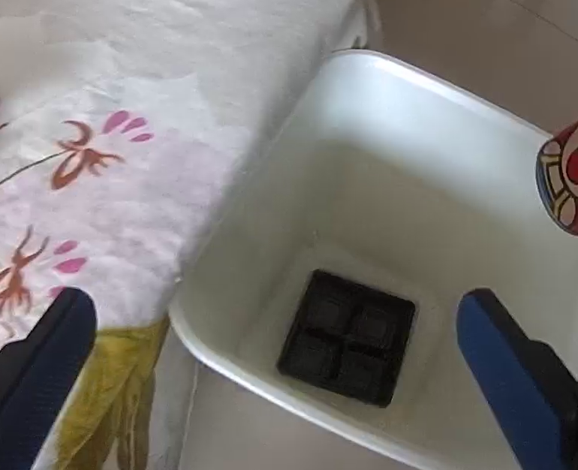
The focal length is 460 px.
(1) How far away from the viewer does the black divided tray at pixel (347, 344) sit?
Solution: 44.6 cm
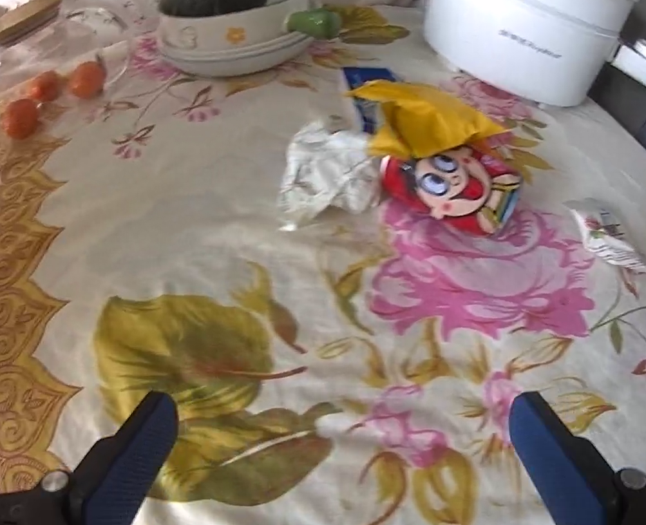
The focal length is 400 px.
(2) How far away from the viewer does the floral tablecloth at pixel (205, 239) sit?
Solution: 24.5 cm
